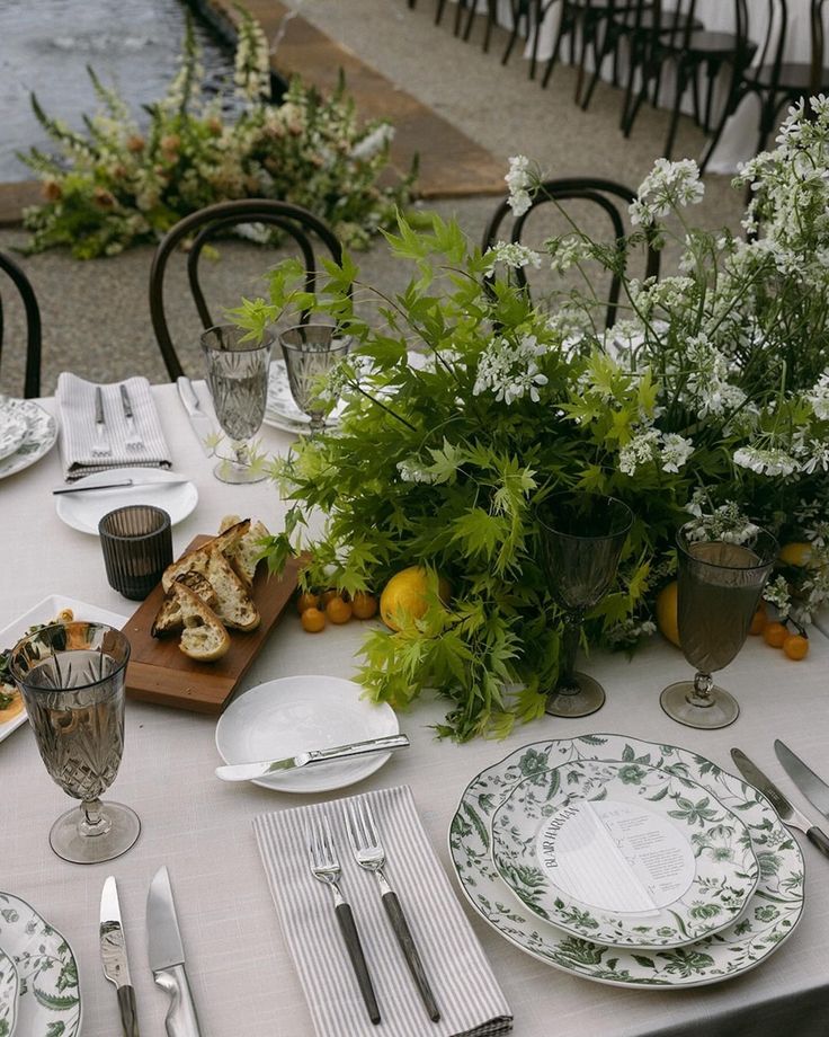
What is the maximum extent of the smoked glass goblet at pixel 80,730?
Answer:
roughly 0.17 m
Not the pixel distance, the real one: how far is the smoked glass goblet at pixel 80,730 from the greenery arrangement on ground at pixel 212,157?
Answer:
roughly 3.47 m
